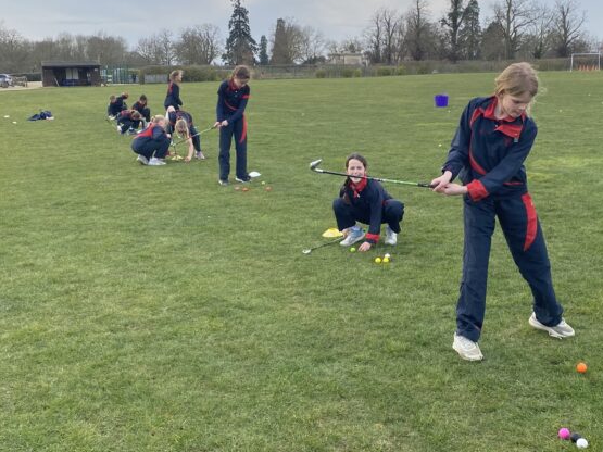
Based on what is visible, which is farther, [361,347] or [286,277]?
[286,277]

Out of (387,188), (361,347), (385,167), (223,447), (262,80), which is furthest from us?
(262,80)

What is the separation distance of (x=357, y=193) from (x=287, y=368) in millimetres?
3247

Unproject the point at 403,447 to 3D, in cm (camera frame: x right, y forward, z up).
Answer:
(60, 371, -129)

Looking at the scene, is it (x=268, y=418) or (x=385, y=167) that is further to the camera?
(x=385, y=167)

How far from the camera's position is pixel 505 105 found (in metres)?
4.32

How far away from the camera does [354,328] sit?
17.8 ft

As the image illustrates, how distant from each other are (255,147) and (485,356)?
1301 centimetres

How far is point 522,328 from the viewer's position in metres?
5.19

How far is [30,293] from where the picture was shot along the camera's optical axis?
6616 millimetres

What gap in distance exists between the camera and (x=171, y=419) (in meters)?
4.16

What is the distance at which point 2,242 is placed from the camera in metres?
8.64

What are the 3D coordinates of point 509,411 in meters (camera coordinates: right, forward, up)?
(1.33, 4.00, -1.19)

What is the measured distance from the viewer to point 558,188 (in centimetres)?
1016

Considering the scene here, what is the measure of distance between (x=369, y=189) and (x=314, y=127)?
46.1 ft

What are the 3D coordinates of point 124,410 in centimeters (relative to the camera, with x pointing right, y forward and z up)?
(-112, 431, -118)

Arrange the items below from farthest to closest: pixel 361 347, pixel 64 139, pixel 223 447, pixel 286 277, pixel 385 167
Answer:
1. pixel 64 139
2. pixel 385 167
3. pixel 286 277
4. pixel 361 347
5. pixel 223 447

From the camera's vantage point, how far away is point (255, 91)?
48.2m

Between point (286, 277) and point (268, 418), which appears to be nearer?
point (268, 418)

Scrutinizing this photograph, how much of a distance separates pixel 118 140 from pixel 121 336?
1513cm

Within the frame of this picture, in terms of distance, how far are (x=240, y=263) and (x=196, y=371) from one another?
2600 mm

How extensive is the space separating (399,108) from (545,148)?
13641 mm

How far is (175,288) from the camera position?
6.58m
